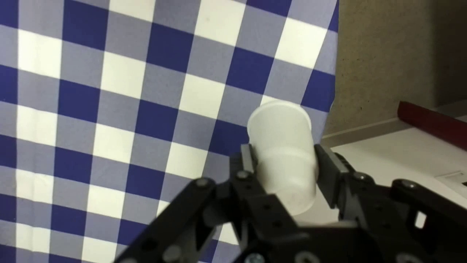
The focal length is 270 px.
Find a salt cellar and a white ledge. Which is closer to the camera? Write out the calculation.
Salt cellar: at (284, 140), depth ~ 14.6 cm
White ledge: at (386, 157), depth ~ 87.5 cm
Compare the depths: 14.6 < 87.5
Closer: salt cellar
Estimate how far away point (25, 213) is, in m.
0.341
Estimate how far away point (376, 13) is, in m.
0.957
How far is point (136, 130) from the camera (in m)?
0.305
